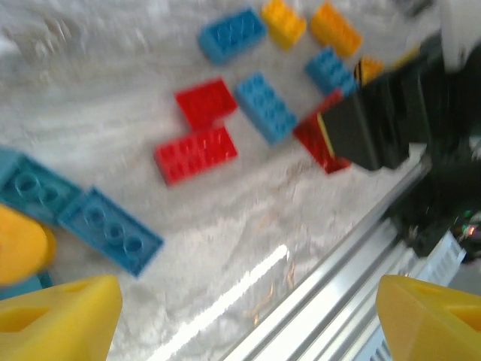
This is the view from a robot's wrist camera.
To put the blue brick at pixel column 92, row 217 on the opposite side of the light blue lego at pixel column 258, row 99 in the camera's view, should it be moved right or left? right
Going sideways from the right border of the picture to the light blue lego at pixel column 258, row 99, would the path cross the blue brick at pixel column 92, row 217's horizontal position? no
